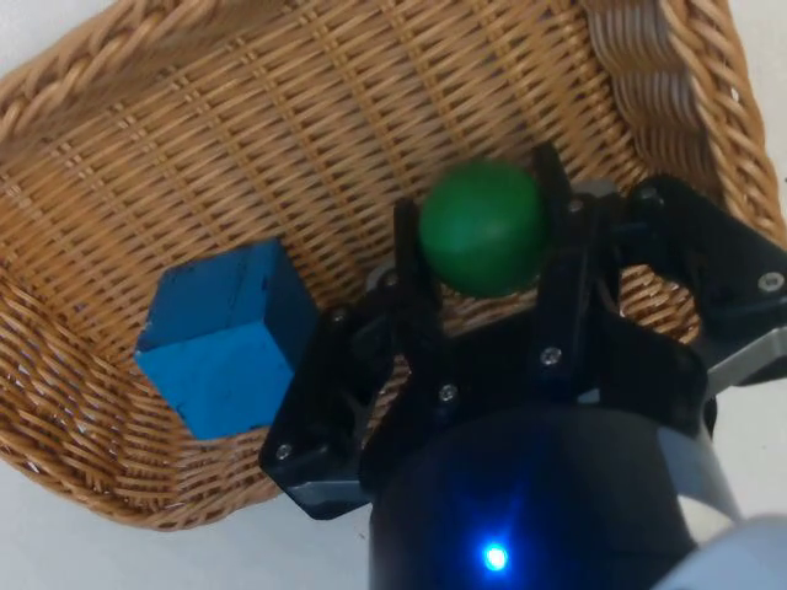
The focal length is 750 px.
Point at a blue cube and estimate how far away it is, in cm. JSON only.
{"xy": [234, 314], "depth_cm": 25.9}
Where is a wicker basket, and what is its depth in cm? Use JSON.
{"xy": [185, 129], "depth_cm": 26.7}
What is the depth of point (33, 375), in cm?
30.8
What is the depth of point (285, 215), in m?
0.287
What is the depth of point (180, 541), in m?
0.445
